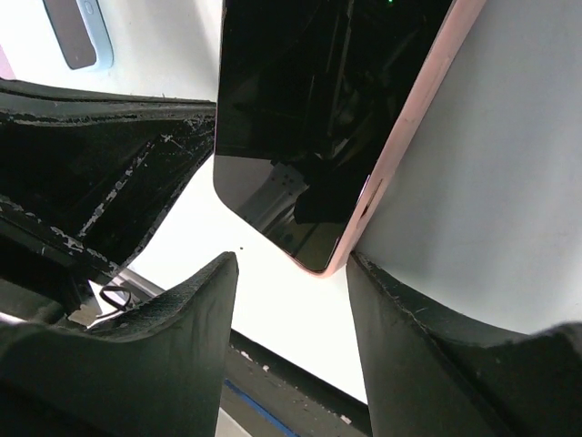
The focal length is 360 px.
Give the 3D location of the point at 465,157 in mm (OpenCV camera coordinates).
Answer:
(51, -17, 103)

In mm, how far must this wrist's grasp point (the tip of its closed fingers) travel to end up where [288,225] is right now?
13

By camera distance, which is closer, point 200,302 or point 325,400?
point 200,302

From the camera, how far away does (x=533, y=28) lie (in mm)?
81

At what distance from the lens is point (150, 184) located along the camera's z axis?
0.480 feet

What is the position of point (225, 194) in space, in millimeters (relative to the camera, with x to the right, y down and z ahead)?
(-31, -10, 168)

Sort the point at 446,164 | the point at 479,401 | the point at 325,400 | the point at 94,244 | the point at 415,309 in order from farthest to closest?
the point at 325,400 → the point at 94,244 → the point at 446,164 → the point at 415,309 → the point at 479,401

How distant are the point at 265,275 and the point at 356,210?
0.351ft

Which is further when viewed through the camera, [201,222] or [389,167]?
[201,222]

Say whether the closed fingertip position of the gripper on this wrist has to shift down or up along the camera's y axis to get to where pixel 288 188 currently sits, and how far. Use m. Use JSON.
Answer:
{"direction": "up", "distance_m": 0.027}

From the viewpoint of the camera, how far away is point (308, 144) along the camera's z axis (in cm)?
12.6

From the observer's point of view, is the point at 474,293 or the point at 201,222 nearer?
the point at 474,293

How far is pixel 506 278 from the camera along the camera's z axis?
108 mm

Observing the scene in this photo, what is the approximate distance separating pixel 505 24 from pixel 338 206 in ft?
0.230

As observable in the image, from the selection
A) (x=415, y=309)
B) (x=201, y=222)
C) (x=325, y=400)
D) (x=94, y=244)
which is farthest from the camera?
(x=201, y=222)

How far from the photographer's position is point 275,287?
8.42 inches

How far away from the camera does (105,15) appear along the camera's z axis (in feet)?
0.774

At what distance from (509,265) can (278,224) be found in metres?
0.087

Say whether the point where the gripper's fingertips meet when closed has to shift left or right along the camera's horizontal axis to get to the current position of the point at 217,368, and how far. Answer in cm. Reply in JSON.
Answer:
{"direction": "left", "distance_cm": 2.2}

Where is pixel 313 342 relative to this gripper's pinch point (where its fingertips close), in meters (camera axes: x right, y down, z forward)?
(0.014, 0.058, 0.058)

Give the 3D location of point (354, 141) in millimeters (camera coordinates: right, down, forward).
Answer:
(20, -23, 114)

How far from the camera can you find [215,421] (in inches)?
4.28

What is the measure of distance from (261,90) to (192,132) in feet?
0.126

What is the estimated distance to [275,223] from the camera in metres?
0.155

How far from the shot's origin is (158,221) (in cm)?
15.1

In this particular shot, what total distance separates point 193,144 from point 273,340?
0.491ft

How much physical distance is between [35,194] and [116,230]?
0.105 feet
